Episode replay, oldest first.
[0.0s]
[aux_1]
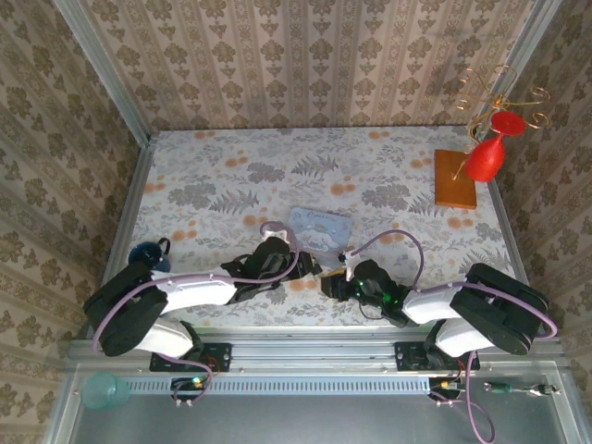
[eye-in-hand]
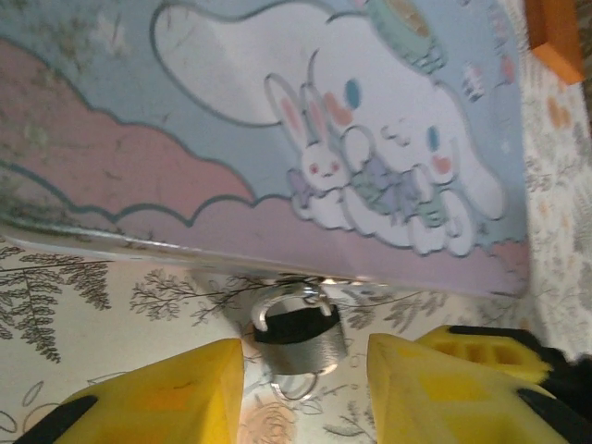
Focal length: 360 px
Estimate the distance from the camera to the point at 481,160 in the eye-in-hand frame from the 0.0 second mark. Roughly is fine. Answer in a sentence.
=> The depth of the point at 481,160 in the eye-in-hand frame from the 0.0 second mark is 128 millimetres.
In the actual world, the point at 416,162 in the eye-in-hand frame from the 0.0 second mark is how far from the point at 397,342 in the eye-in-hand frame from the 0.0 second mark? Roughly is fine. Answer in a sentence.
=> Between the point at 416,162 in the eye-in-hand frame from the 0.0 second mark and the point at 397,342 in the eye-in-hand frame from the 0.0 second mark, the distance is 50 millimetres.
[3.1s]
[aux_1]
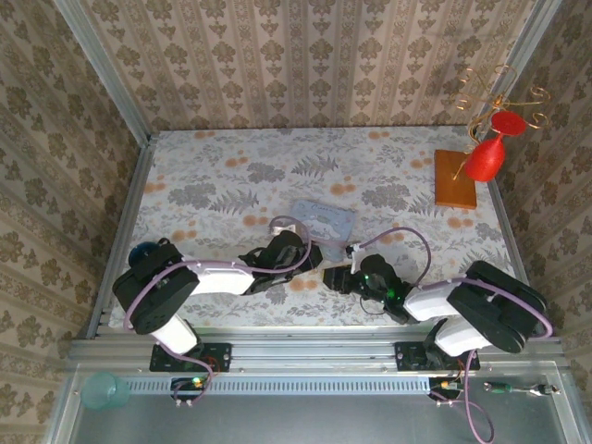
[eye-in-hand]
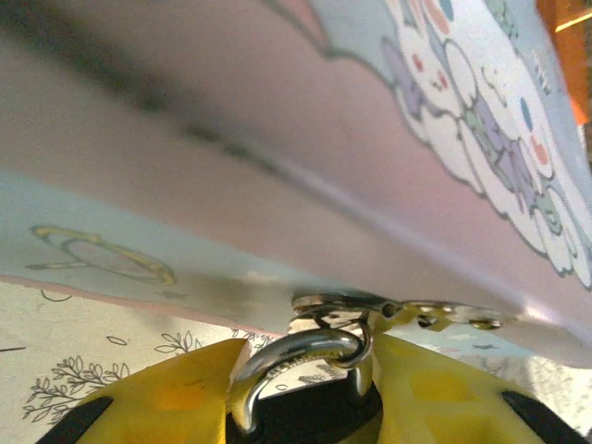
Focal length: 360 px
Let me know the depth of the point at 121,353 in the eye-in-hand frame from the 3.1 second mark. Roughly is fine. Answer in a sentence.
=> Relative to the camera, the point at 121,353 in the eye-in-hand frame from the 3.1 second mark sits at a depth of 102 millimetres.
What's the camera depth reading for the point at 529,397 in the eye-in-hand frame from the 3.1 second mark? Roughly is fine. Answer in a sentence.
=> The estimated depth of the point at 529,397 in the eye-in-hand frame from the 3.1 second mark from the camera is 62 millimetres.
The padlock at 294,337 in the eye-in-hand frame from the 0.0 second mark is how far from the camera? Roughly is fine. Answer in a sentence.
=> From where the picture was taken, the padlock at 294,337 in the eye-in-hand frame from the 0.0 second mark is about 124 millimetres away.
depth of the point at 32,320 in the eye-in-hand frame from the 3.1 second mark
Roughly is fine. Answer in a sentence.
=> The depth of the point at 32,320 in the eye-in-hand frame from the 3.1 second mark is 90 millimetres.
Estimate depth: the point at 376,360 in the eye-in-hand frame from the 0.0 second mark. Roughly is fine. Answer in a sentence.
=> The camera sees the point at 376,360 in the eye-in-hand frame from the 0.0 second mark at a depth of 84 millimetres.
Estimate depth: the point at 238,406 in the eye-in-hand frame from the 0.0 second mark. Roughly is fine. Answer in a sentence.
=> The camera depth at the point at 238,406 in the eye-in-hand frame from the 0.0 second mark is 90 millimetres.
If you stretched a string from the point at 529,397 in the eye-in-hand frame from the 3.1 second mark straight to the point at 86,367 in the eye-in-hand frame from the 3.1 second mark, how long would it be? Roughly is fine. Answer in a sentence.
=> The Euclidean distance from the point at 529,397 in the eye-in-hand frame from the 3.1 second mark to the point at 86,367 in the eye-in-hand frame from the 3.1 second mark measures 104 millimetres.
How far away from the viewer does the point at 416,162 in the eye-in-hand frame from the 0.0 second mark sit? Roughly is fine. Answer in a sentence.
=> The point at 416,162 in the eye-in-hand frame from the 0.0 second mark lies at roughly 104 millimetres from the camera.
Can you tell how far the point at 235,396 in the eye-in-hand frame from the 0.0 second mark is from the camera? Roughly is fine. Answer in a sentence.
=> The estimated depth of the point at 235,396 in the eye-in-hand frame from the 0.0 second mark from the camera is 86 millimetres.
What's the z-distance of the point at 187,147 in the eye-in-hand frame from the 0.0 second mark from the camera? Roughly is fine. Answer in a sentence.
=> Along the camera's viewing axis, the point at 187,147 in the eye-in-hand frame from the 0.0 second mark is 62 millimetres out.
